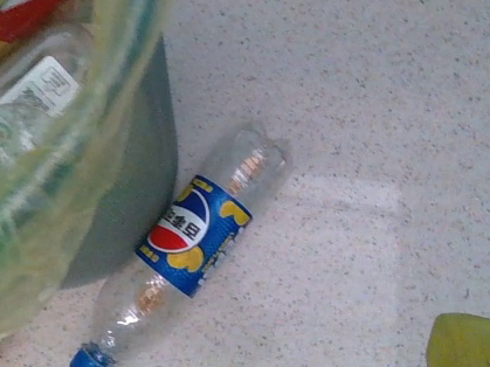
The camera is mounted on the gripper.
Which direction, left or right, in the camera's frame, would you tell someone to slide the gripper so it sits level with the blue-labelled bottle near 140,303 side to side? Answer: left
A stop to keep the blue-labelled bottle near 140,303 from being dragged toward the gripper should go on which side of the blue-labelled bottle near 140,303, left or right, in the camera's view? Answer: right
